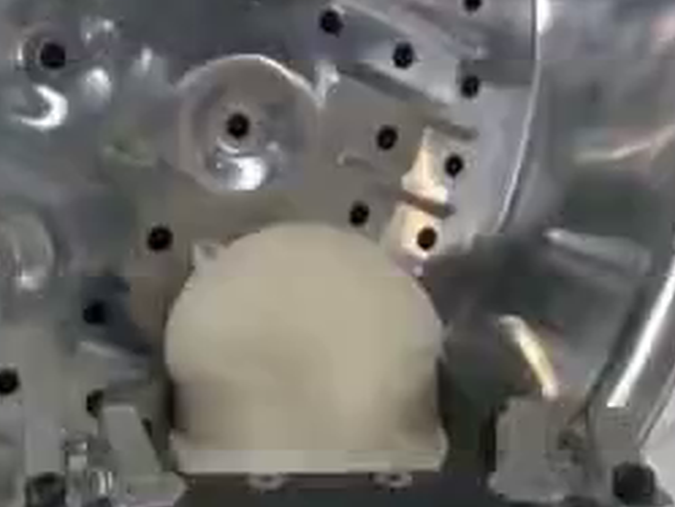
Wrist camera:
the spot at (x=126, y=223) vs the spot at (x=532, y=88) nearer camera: The spot at (x=126, y=223).
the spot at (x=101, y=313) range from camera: 228 mm.
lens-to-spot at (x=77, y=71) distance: 207 mm.
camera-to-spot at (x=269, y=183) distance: 237 mm.
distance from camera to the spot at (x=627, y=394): 211 mm.
